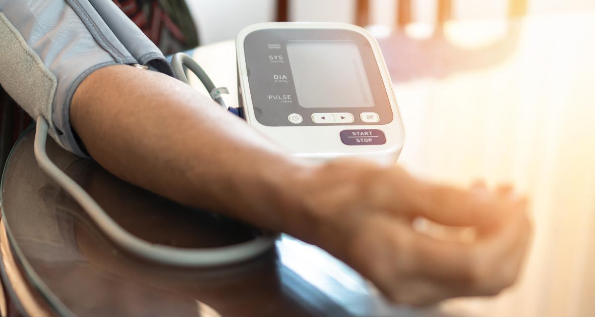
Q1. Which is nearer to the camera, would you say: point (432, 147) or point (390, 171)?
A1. Point (390, 171)

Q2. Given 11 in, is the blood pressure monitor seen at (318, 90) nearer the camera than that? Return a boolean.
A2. False

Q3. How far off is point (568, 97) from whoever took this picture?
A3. 29.9 in

